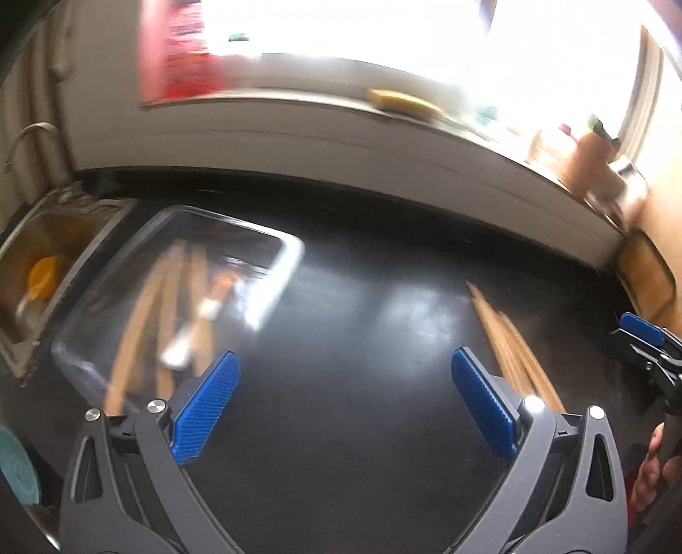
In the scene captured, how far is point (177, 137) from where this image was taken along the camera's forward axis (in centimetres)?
35.5

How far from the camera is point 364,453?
0.198 m

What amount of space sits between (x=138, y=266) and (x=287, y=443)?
0.270 m

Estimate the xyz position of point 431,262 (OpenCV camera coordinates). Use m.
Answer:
(0.138, -0.021, 0.385)

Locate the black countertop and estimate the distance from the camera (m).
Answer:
(350, 324), 0.290 m

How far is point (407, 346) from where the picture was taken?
0.924 feet

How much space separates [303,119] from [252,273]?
0.240 meters

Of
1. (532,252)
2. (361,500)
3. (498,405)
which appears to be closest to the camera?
(498,405)

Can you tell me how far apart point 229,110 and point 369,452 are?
1.594 feet

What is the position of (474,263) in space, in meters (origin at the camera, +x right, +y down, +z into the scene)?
(0.227, -0.022, 0.406)

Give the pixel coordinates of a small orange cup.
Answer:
[43, 273]

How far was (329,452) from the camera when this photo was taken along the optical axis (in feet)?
0.637

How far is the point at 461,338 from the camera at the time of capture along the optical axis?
11.82 inches

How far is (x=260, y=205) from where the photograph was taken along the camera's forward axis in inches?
16.11

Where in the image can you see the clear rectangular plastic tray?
(273,294)

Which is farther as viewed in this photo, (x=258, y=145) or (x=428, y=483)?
(x=258, y=145)

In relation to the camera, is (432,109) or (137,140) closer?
(432,109)

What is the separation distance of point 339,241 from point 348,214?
76 mm

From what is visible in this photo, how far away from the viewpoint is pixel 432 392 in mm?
248

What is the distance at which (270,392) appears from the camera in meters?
0.223
